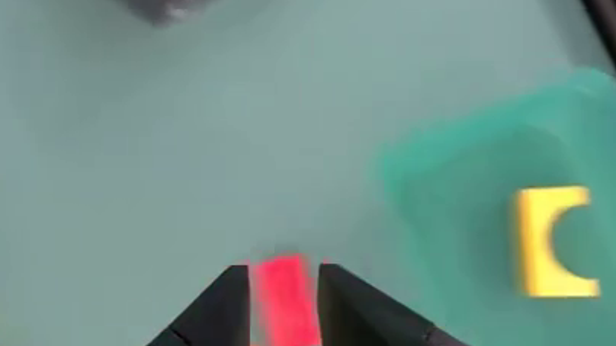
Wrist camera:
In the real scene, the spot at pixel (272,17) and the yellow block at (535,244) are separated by 9.3 in, point to point.
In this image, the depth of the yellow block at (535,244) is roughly 11.8 in.
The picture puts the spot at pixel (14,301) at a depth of 14.4 in.
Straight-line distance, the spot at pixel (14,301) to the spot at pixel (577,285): 15.5 in.
